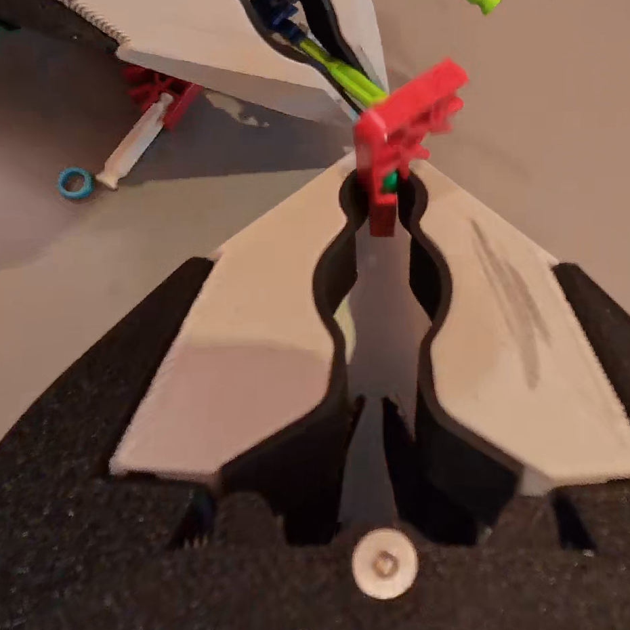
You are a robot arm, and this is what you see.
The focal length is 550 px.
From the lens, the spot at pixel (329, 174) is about 11.8 cm away.
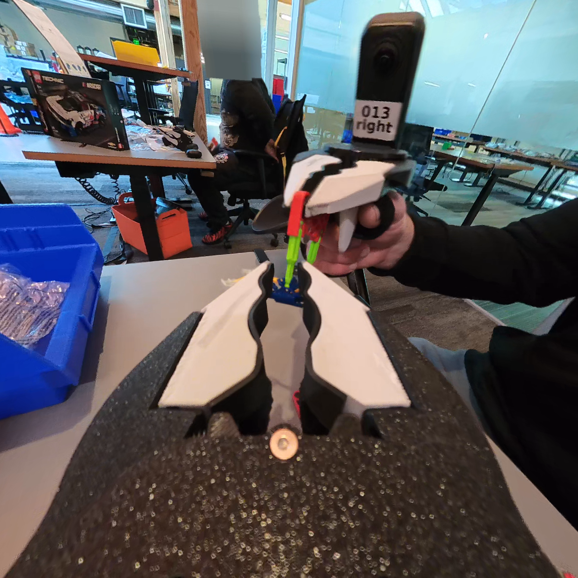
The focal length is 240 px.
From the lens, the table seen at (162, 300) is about 32.4 cm away.
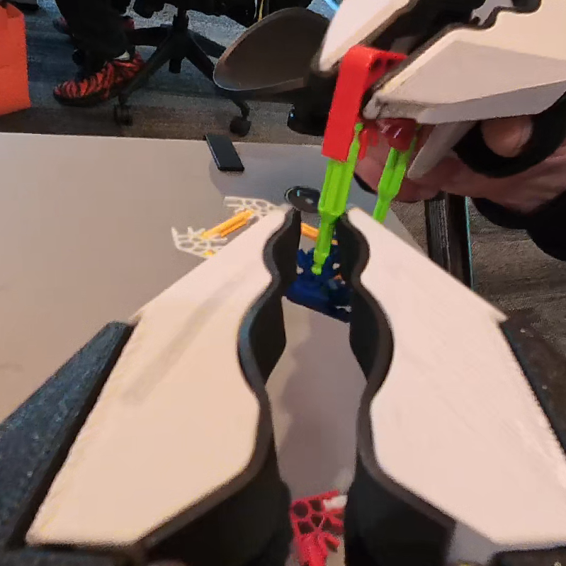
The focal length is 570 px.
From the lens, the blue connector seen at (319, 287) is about 14.3 cm away.
